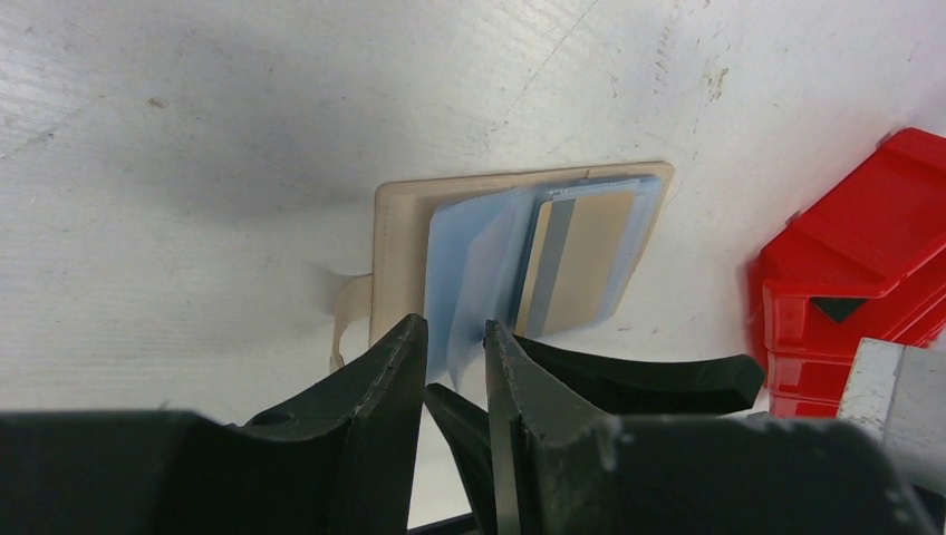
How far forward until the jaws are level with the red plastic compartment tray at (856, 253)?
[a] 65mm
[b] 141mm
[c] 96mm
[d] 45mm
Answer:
[b] 141mm
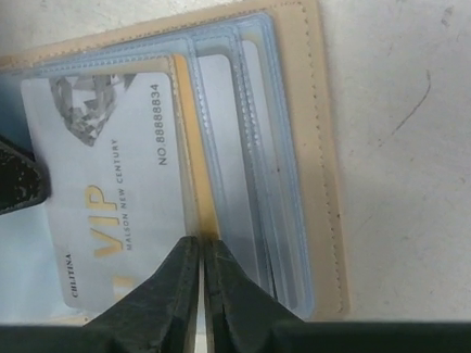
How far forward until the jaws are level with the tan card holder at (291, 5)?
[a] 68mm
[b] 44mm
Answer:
[b] 44mm
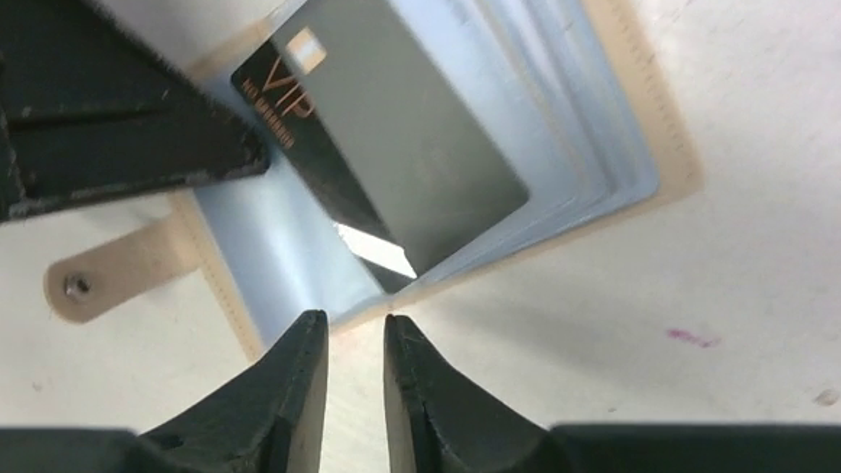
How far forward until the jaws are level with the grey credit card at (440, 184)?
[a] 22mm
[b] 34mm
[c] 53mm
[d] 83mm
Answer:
[c] 53mm
